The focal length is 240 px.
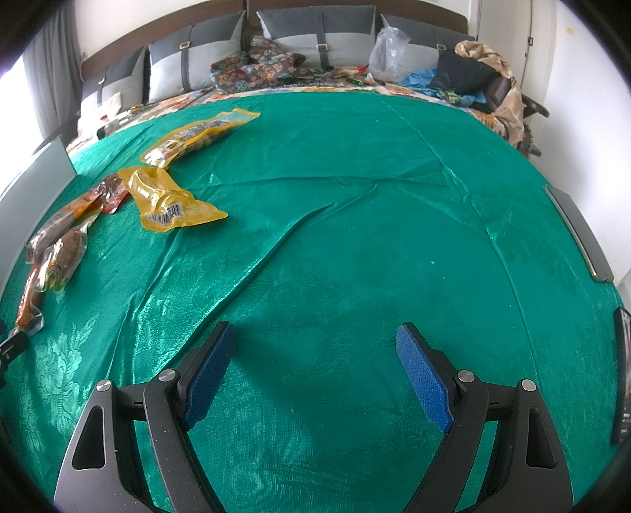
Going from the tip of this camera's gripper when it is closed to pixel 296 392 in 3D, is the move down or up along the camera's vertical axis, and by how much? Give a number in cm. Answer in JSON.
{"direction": "down", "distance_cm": 2.4}

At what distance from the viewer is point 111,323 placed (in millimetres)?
116

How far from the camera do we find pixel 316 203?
17.9 cm

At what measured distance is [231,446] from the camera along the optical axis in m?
0.082

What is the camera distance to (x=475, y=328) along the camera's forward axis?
114 millimetres

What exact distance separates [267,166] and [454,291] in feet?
0.622

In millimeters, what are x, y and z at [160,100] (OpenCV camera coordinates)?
(-786, -838, 861)

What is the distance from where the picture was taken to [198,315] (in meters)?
0.123

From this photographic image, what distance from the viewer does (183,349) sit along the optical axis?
0.111 m

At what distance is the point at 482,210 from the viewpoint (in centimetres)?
17.8

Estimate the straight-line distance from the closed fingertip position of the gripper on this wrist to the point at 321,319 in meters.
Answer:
0.010

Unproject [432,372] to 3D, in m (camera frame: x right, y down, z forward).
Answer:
(0.042, 0.039, 0.072)

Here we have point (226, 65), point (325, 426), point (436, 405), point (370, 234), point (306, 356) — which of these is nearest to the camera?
point (436, 405)

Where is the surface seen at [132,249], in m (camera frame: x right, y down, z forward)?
(-0.143, -0.010, 0.154)

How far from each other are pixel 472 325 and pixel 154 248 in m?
0.220

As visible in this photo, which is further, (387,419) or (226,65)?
(226,65)

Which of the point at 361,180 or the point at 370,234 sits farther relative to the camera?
the point at 361,180

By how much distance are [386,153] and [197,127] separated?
8.93 inches

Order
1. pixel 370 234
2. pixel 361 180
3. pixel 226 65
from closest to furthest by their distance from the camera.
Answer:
pixel 370 234, pixel 361 180, pixel 226 65

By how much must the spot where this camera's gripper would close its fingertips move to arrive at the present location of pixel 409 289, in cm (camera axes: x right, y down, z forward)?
(5.6, -2.1, 0.3)

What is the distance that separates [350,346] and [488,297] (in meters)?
0.099

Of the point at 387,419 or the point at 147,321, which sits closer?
the point at 387,419

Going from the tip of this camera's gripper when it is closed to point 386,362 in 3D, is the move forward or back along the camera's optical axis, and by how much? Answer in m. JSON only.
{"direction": "back", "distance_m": 0.022}

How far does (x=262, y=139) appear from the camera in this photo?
25.5cm

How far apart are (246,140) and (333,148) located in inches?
4.15

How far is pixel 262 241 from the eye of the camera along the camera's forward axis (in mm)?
156
